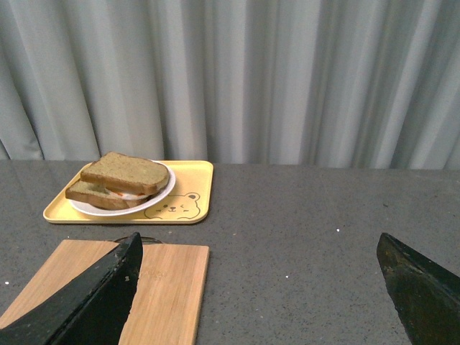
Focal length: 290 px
Q1. How far from the tips of my gripper is the board at (166, 288), in mm?
A1. 317 mm.

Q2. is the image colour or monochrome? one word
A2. Colour

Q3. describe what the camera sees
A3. A sandwich on a white plate sits on a yellow tray at the back of a dark speckled surface, with a wooden board nearer the camera, a grey curtain behind and dark gripper fingers at the edges.

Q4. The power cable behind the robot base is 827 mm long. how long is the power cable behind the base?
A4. The power cable is 827 mm long.

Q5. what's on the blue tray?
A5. The tray is yellow; a plated sandwich

